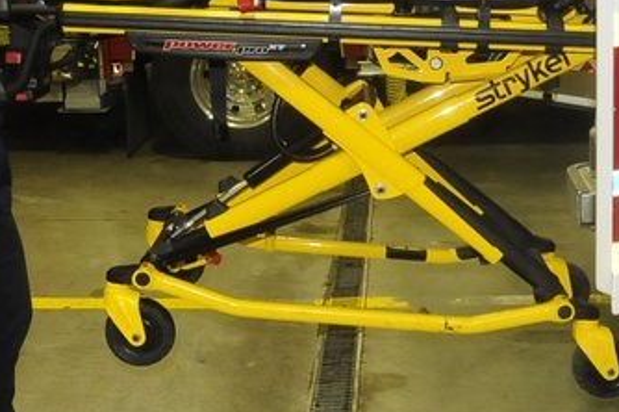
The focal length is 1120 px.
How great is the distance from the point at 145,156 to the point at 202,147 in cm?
58

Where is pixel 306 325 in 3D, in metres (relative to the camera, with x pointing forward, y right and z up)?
(4.20, -0.01, -0.43)

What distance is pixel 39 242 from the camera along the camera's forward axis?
17.8 feet

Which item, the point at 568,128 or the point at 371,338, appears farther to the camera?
the point at 568,128

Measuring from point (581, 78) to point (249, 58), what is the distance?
216cm

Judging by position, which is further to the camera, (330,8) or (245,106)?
(245,106)

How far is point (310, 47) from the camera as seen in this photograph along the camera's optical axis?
9.05 feet

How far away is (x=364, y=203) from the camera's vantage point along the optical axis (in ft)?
19.4

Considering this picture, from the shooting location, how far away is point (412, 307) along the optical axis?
438cm

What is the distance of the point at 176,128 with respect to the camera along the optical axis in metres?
6.69

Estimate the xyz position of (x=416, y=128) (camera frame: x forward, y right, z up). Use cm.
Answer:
(311, 30, 21)

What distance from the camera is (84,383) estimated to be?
12.6 feet

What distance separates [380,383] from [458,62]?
1.23 meters

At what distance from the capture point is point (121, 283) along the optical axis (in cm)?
340

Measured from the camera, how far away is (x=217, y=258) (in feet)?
11.9

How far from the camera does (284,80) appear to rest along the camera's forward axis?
301cm

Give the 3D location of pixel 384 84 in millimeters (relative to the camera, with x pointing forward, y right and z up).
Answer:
(6316, 426, 687)

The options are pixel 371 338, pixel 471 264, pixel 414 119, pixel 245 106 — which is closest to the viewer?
pixel 414 119

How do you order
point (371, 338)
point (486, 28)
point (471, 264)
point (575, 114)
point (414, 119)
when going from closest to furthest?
point (486, 28)
point (414, 119)
point (371, 338)
point (471, 264)
point (575, 114)

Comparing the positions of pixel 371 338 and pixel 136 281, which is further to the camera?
pixel 371 338

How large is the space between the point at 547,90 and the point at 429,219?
117cm

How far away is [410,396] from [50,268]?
2062 millimetres

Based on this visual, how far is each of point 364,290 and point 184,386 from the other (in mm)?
1068
